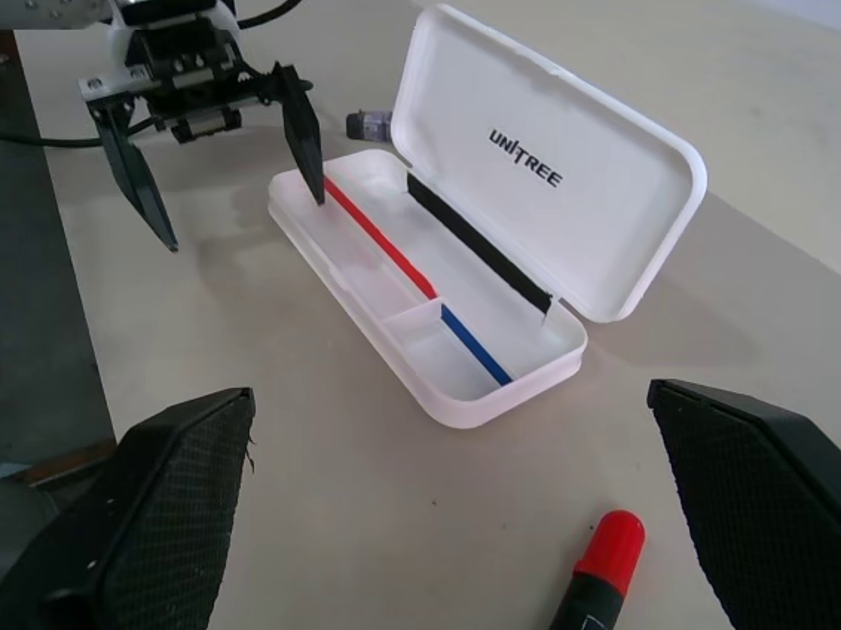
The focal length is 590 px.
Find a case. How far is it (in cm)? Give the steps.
Location: (575, 192)
Endpoints: (368, 338), (594, 88)
Apparent size = sqrt((594 - 368)^2 + (338 - 88)^2) = 337 px
Actual size ≈ 15.3 cm
Depth = focal length * actual size / apparent size = 590 * 15.3 / 337 = 26.8 cm
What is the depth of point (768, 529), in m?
0.069
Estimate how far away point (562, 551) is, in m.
0.228
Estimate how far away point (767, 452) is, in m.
0.070
